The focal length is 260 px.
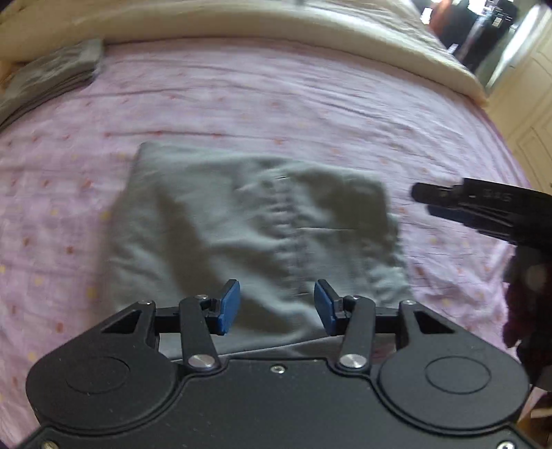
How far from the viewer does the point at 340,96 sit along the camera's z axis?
416 mm

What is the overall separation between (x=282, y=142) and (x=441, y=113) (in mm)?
467

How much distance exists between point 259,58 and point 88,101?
340 millimetres

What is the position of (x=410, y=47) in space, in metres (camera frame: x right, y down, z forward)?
(0.376, -0.518, 0.529)

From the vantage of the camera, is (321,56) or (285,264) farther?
(321,56)

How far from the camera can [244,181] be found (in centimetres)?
25.6

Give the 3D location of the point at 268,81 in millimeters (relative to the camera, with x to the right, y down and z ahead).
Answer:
(-19, -255, 395)

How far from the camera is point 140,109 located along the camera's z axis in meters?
0.315

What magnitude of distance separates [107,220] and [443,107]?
2.462ft

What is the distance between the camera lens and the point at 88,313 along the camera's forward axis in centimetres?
18.0

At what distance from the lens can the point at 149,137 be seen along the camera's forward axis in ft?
0.957

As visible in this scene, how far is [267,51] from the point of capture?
455 mm

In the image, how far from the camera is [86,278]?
7.70 inches

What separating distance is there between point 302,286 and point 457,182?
36.8cm

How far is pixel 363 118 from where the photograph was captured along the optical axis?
15.63 inches

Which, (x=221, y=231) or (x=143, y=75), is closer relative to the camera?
(x=221, y=231)

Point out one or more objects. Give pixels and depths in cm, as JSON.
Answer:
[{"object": "grey pants", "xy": [255, 221], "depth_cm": 24.0}, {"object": "pink patterned bed sheet", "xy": [276, 96], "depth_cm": 37.7}, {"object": "cream duvet", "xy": [276, 20], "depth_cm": 43.5}]

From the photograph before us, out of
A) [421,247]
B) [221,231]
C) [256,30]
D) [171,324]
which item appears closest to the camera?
[171,324]
